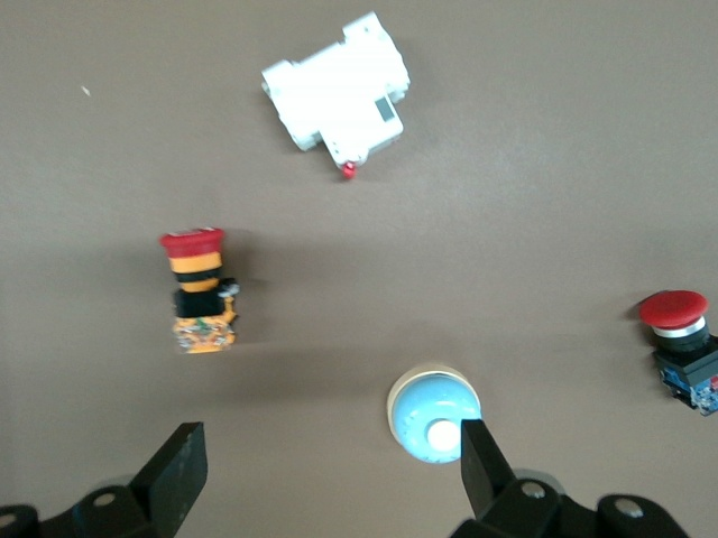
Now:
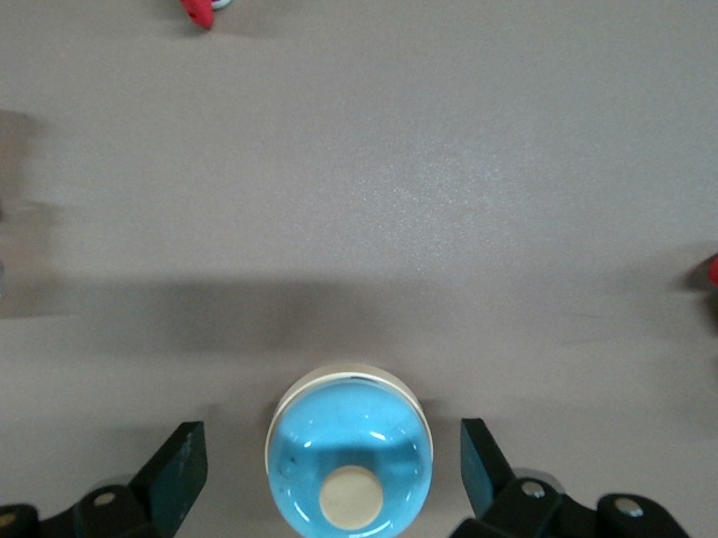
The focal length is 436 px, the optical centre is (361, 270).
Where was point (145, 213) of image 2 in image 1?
[317, 284]
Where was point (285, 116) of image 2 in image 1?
[395, 227]
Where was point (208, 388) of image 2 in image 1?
[353, 379]
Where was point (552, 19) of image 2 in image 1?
[552, 164]
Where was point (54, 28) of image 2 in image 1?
[265, 182]
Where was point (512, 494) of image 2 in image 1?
on the gripper
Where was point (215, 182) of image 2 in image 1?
[356, 265]
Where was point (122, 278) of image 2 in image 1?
[305, 320]
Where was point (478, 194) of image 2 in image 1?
[506, 268]
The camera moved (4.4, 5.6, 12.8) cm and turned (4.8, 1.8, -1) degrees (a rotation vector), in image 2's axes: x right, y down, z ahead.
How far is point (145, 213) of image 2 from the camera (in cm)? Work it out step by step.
Same point in image 1: (317, 284)
Lens distortion: small
Corrected for the turn = (317, 284) rotated by (-4.8, -1.8, 1) degrees = (302, 320)
Shift in x = 302 - 145 = 157 px
Pixels from centre = 302 - 361 = -59 px
Depth = (focal length * move right - pixels from centre * move ahead) / shift = (436 * 4.4 - (-59) * 12.8) / 157 = (1918.4 - (-755.2)) / 157 = 2673.6 / 157 = 17.0 cm
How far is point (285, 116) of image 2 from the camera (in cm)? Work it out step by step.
Same point in image 1: (395, 227)
Lens distortion: small
Corrected for the turn = (395, 227) rotated by (-4.8, -1.8, 1) degrees = (382, 264)
Shift in y = 264 - 116 = 148 px
Pixels from centre = 264 - 270 = -6 px
Depth = (focal length * move down - pixels from centre * move ahead) / shift = (436 * 5.6 - (-6) * 12.8) / 148 = (2441.6 - (-76.8)) / 148 = 2518.4 / 148 = 17.0 cm
